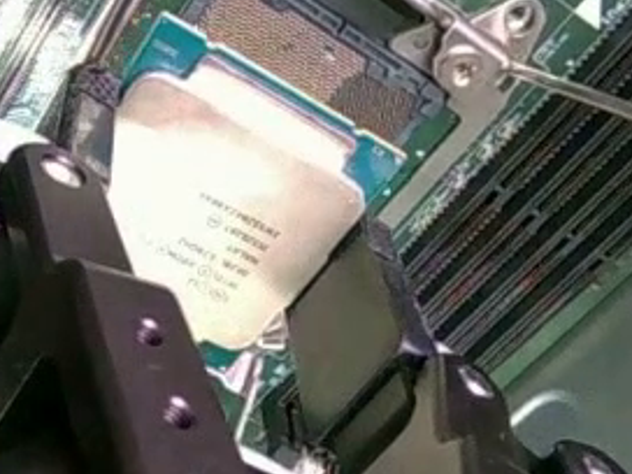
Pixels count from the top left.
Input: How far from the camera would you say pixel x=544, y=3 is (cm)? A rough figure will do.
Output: 18 cm.
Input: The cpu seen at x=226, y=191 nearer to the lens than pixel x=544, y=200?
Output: Yes.
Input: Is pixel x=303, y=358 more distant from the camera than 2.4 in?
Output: Yes.
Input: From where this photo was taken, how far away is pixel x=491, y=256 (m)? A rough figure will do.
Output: 0.21 m.
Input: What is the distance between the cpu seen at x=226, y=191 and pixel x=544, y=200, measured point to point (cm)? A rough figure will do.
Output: 8 cm.
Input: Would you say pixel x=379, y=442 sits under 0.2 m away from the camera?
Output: Yes.
